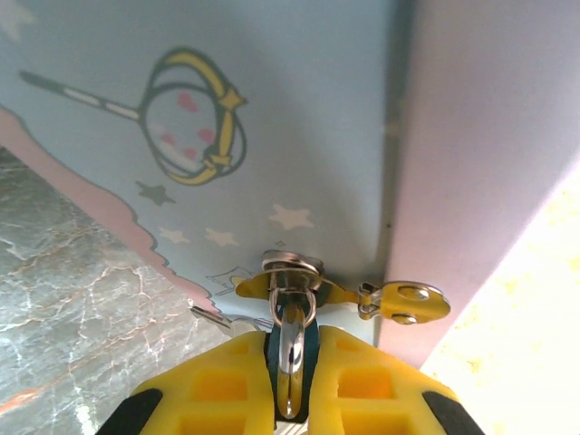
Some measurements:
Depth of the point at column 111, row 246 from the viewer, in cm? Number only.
13.2

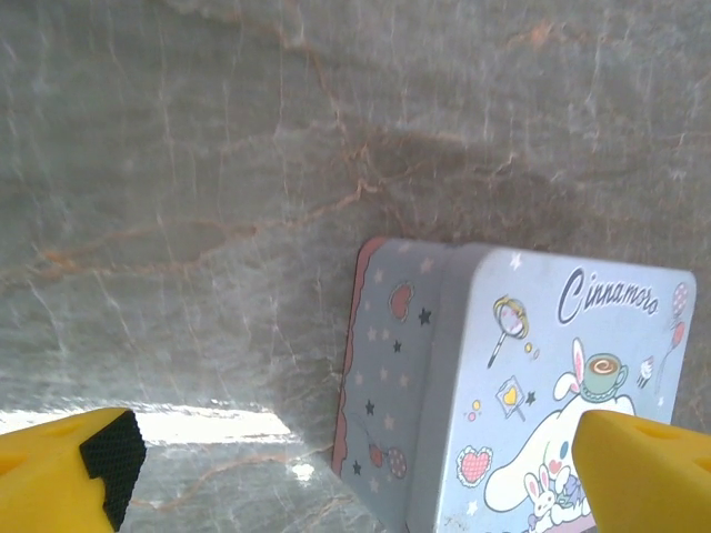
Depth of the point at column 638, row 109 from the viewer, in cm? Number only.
31.8

